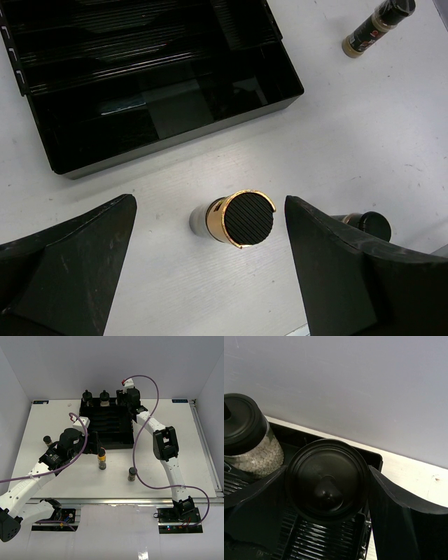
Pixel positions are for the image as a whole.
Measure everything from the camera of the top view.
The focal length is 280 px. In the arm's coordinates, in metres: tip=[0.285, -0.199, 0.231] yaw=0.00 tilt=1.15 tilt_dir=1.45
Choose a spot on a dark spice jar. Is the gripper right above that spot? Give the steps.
Dark spice jar: pixel (368, 223)
Spot straight below the gripper: (170, 223)
Gap right in the image ≈ 0.202 m
Gap up in the image ≈ -0.003 m
Image right, in the arm's axes = (cos(yaw), sin(yaw)) = (cos(0.00), sin(0.00)) = (1.000, 0.000)
Image up, in the arm's axes = (-sin(yaw), cos(yaw)) = (0.000, 1.000)
Move = gap right · image right + gap up · image up = 0.202 · (1.000, 0.000) + (-0.003) · (0.000, 1.000) = (0.202, -0.003) m
Goal = tip + move = (0.285, -0.199) + (0.202, -0.003) = (0.487, -0.202) m
Distance to move = √(0.202² + (-0.003)²) = 0.202 m
Lined up (within 0.02 m)? 0.202 ≥ 0.02, so no
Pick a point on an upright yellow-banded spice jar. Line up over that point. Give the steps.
Upright yellow-banded spice jar: pixel (241, 218)
Spot straight below the gripper: (170, 223)
Gap right in the image ≈ 0.033 m
Gap up in the image ≈ -0.006 m
Image right, in the arm's axes = (cos(yaw), sin(yaw)) = (cos(0.00), sin(0.00)) = (1.000, 0.000)
Image up, in the arm's axes = (-sin(yaw), cos(yaw)) = (0.000, 1.000)
Move = gap right · image right + gap up · image up = 0.033 · (1.000, 0.000) + (-0.006) · (0.000, 1.000) = (0.033, -0.006) m
Goal = tip + move = (0.285, -0.199) + (0.033, -0.006) = (0.318, -0.205) m
Distance to move = √(0.033² + (-0.006)²) = 0.034 m
Lined up to begin with (within 0.02 m)? 0.034 ≥ 0.02, so no
